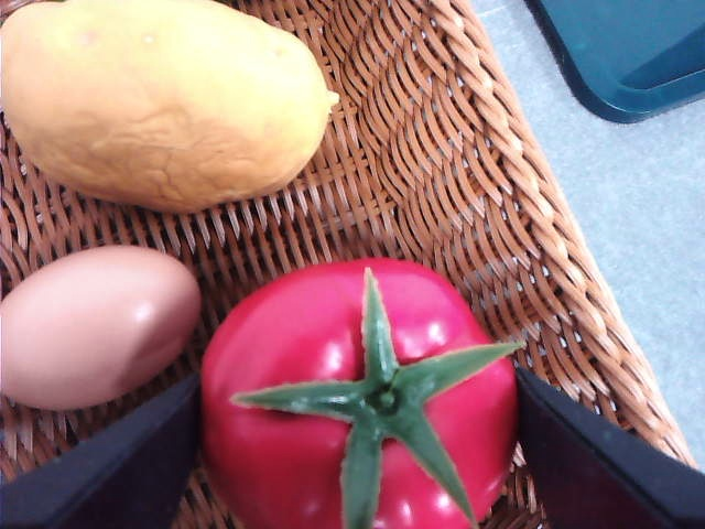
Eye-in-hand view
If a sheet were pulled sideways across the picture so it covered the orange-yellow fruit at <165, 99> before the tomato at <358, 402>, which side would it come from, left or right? left
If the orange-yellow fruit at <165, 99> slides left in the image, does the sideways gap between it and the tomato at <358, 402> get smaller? no
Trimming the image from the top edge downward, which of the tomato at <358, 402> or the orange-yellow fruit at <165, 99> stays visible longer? the tomato
